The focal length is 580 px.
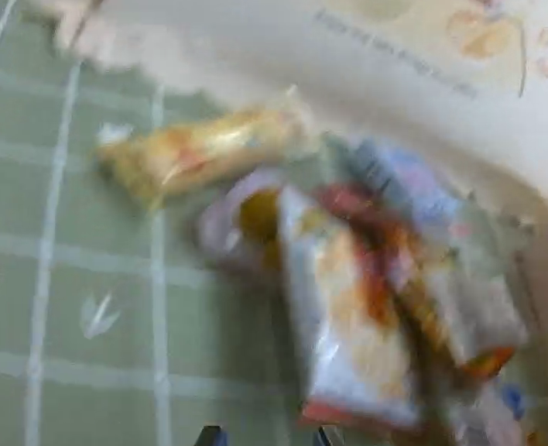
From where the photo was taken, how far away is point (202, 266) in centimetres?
25.3

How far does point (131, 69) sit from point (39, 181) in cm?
10.3

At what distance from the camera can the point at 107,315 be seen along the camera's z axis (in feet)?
0.707

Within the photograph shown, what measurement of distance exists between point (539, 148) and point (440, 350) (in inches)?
8.19

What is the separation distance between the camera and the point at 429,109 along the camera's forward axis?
0.368 meters

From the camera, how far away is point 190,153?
0.866 ft

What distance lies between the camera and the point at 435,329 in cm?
25.7

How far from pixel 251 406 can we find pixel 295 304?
4.5cm

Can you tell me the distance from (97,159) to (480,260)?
9.45 inches

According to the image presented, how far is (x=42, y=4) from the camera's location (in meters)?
0.312

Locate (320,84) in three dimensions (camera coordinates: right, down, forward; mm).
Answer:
(28, -86, 352)

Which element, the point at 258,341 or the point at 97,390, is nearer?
the point at 97,390

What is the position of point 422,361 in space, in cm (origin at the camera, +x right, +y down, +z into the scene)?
(7.0, 6.3, 25.9)

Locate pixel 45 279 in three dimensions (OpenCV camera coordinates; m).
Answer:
(-0.088, 0.020, 0.211)

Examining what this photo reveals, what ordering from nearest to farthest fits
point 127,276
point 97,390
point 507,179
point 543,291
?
1. point 97,390
2. point 127,276
3. point 543,291
4. point 507,179

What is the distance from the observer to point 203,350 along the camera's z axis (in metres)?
0.226

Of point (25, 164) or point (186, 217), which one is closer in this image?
point (25, 164)

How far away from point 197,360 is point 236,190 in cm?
9.0

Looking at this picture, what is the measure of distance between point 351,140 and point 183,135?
130 mm

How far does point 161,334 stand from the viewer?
0.222 metres

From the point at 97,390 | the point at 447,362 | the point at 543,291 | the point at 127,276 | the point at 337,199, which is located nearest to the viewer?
the point at 97,390

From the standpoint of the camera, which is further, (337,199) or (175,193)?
(337,199)

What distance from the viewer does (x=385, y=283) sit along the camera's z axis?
260mm
